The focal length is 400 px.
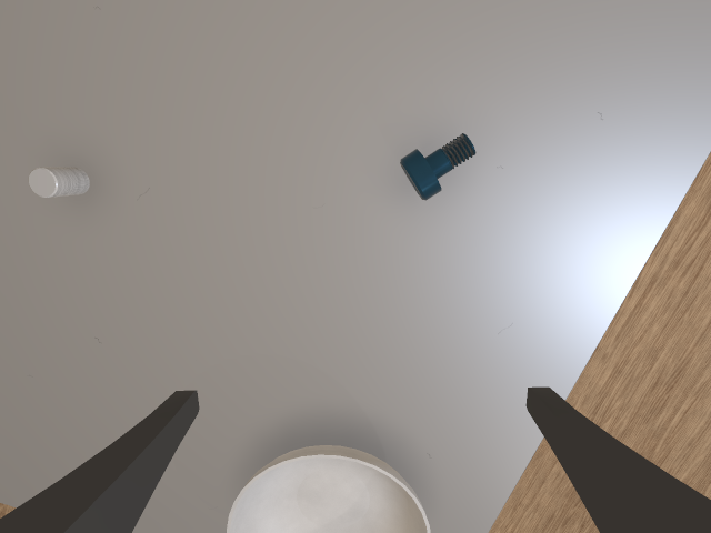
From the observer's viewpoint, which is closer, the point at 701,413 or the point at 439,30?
the point at 439,30

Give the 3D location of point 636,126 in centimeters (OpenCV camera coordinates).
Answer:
(22.3, -11.2, 31.5)

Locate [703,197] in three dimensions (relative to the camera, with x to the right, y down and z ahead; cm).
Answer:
(91.3, -18.2, 104.1)

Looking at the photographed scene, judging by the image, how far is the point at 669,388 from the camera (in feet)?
3.87

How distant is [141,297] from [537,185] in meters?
0.36

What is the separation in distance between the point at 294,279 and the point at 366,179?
0.355ft

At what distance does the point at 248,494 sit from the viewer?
37.8 cm

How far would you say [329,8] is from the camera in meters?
0.30

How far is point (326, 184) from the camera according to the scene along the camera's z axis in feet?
1.10

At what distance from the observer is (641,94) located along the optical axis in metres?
0.31

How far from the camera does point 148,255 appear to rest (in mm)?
356

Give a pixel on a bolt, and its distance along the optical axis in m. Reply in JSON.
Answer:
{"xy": [436, 164], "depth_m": 0.300}

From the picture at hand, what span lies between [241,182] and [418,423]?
0.28 meters

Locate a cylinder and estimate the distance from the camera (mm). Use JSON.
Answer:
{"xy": [58, 181], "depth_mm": 306}

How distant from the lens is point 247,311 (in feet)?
1.20

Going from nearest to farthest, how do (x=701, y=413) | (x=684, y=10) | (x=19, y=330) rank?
1. (x=684, y=10)
2. (x=19, y=330)
3. (x=701, y=413)

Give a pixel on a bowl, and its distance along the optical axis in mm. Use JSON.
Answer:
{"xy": [327, 495], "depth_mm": 409}

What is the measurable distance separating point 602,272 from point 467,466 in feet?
0.75

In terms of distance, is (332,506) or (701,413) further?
(701,413)

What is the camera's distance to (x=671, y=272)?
1.09 meters
